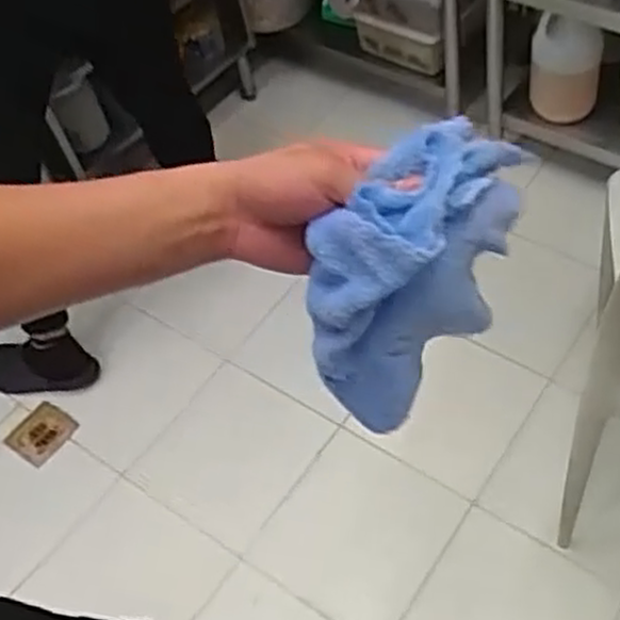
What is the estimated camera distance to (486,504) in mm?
1451

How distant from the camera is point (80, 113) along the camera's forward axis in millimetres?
1852

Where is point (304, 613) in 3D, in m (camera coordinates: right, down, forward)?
(-0.005, 0.501, 1.420)

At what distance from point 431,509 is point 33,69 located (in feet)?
4.074

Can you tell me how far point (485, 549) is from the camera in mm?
1416

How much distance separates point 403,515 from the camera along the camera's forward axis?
1481mm

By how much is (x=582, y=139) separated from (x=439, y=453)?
30.72 inches

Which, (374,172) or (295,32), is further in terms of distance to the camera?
(295,32)

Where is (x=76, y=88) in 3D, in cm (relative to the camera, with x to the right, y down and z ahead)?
(-49.3, -47.5, 182.0)

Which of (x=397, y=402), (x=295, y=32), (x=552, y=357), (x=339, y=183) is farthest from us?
(x=295, y=32)

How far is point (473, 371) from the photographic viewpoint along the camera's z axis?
61.23 inches

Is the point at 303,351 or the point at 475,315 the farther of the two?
the point at 303,351

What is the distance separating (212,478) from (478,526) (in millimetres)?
510

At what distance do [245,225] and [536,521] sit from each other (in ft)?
3.631

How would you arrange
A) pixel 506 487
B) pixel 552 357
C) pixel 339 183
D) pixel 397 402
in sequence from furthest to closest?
1. pixel 552 357
2. pixel 506 487
3. pixel 397 402
4. pixel 339 183

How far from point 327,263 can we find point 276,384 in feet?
4.147

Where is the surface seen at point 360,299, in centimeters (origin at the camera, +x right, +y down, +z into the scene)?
(2.8, -0.6, 44.5)

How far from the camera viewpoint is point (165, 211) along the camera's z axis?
0.471m

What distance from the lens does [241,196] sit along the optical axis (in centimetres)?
46.2

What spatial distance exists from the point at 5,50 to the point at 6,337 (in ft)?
2.033

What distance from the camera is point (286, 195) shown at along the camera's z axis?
0.455 metres

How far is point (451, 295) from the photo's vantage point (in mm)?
474
